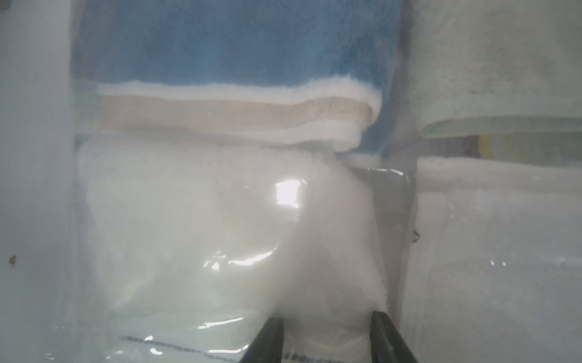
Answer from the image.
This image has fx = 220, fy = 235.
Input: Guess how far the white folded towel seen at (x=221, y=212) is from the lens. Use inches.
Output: 3.6 in
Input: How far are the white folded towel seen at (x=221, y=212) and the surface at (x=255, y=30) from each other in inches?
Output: 2.8 in
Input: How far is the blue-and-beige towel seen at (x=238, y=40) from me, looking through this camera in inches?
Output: 3.9 in
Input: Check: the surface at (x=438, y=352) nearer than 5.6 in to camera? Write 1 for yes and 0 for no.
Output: 1
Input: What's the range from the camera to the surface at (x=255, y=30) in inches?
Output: 3.8 in
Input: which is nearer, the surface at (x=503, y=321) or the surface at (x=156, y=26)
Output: the surface at (x=503, y=321)
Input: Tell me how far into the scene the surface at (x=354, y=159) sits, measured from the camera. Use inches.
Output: 3.7 in
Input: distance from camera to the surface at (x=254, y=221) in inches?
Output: 3.6 in
